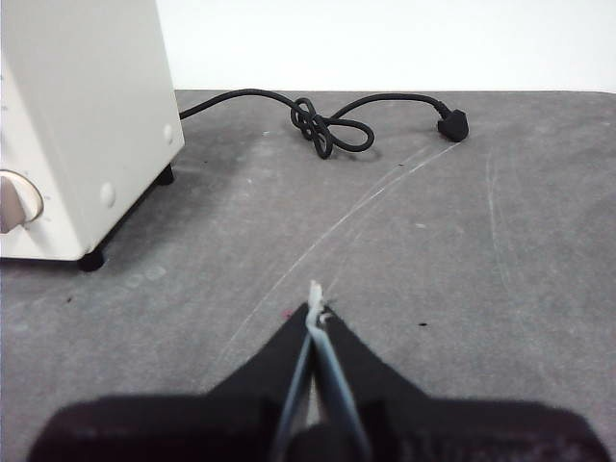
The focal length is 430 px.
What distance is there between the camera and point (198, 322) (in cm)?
28.7

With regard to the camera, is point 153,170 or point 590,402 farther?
point 153,170

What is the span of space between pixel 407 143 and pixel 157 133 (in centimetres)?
28.8

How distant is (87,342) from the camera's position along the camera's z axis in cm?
27.5

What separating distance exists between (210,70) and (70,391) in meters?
0.57

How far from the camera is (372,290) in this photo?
311 mm

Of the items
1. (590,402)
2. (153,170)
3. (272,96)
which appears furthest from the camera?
(272,96)

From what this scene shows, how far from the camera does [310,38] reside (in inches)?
26.04

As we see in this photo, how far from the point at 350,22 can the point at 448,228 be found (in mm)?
413

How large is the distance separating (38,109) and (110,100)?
0.230 feet

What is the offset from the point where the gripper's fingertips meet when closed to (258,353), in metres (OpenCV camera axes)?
(-0.012, 0.001, -0.040)

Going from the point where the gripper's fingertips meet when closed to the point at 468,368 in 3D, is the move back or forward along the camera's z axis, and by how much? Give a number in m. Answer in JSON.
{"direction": "forward", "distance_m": 0.122}

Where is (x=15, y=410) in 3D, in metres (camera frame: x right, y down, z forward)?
(-0.163, 0.098, 0.235)

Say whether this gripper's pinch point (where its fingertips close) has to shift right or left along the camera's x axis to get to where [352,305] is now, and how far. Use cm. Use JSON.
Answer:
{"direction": "right", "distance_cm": 2.6}

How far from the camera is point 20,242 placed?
0.958 ft

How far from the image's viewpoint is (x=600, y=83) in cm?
66.4

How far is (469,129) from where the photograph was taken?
1.835ft

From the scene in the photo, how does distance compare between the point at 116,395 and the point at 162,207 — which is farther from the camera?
the point at 162,207

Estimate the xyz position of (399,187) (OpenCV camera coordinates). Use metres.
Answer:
(0.085, -0.043, 0.436)

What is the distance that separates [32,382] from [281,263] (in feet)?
0.57

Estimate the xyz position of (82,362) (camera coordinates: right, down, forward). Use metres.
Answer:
(-0.140, 0.080, 0.262)

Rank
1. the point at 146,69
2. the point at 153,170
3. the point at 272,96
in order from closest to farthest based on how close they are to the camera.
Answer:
the point at 146,69
the point at 153,170
the point at 272,96

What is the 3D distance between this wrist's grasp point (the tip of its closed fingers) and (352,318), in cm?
16.1

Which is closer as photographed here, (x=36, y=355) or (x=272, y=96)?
(x=36, y=355)

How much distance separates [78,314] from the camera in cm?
29.5

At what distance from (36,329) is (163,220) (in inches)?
5.39

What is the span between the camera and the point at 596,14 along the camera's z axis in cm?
60.7
